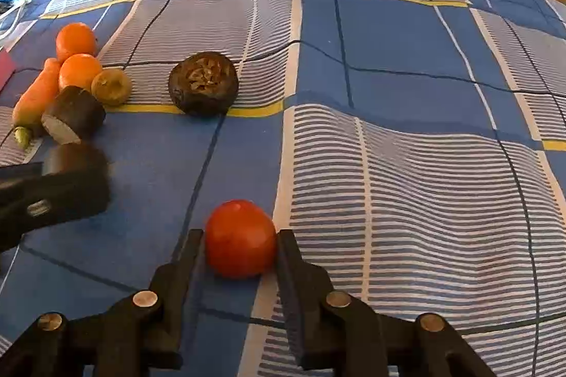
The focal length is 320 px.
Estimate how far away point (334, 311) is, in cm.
7.3
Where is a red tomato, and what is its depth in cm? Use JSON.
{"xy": [240, 235], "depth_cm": 11.1}
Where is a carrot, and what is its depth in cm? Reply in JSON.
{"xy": [33, 102], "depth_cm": 18.4}
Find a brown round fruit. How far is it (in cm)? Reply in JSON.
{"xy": [202, 83], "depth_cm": 17.1}
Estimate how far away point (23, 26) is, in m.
0.336
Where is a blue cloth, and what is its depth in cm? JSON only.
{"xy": [457, 156], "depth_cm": 14.0}
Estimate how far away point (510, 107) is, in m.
0.153
